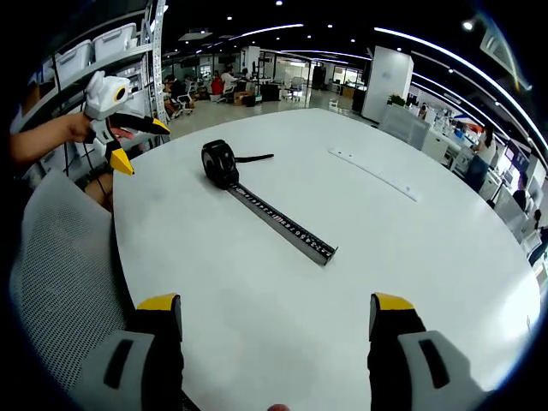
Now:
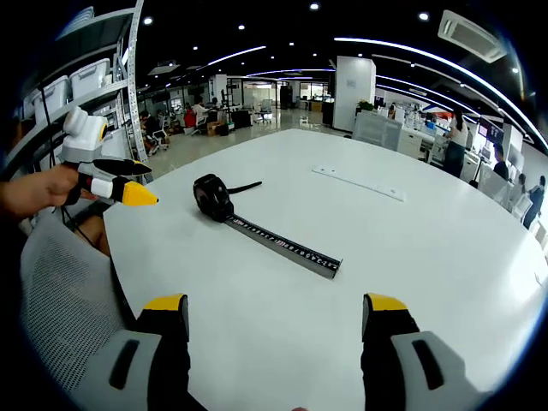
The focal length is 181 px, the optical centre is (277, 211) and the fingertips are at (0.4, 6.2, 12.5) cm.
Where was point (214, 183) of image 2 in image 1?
[221, 149]
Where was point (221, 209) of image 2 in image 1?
[225, 175]
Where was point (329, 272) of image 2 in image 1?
[321, 259]
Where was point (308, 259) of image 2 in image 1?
[303, 240]
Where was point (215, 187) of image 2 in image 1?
[222, 152]
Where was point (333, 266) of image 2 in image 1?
[326, 253]
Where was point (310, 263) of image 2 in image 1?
[304, 245]
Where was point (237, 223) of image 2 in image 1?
[239, 192]
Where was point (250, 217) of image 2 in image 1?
[253, 188]
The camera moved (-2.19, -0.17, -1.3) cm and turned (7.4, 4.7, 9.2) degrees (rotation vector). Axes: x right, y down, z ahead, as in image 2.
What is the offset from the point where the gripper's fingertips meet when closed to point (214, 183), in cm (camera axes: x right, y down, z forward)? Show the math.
Same point in image 1: (221, 149)
Lens distortion: small
Corrected for the turn = (221, 149) rotated by (-7.4, -4.7, -9.2) degrees = (199, 183)
Parallax in x = 199 - 214 = -15 px
Pixels from centre = 199 - 277 = -78 px
Depth = (focal length * move right - pixels from centre * move ahead) / parallax = (181 * (-2.19) - (-78) * (-1.3)) / (-15) = (-396.39 - 101.4) / (-15) = -497.79 / (-15) = 33.2 cm
Right of the camera: about -12.0 cm
Down from the camera: about -5.3 cm
Offset = (right, down, depth) - fingertips = (-12.0, -5.3, 33.2) - (0.4, 6.2, 12.5) = (-12.4, -11.5, 20.7) cm
Would closing now pinch that exact spot? no
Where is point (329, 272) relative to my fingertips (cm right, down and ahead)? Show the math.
Same point in image 1: (321, 259)
Lens distortion: too large to triangulate
Depth by eye: about 24.5 cm
Right of the camera: about 7.6 cm
Down from the camera: about 8.9 cm
Offset = (right, down, depth) - fingertips = (7.6, 8.9, 24.5) - (0.4, 6.2, 12.5) = (7.2, 2.7, 12.0) cm
Would closing now pinch that exact spot? no
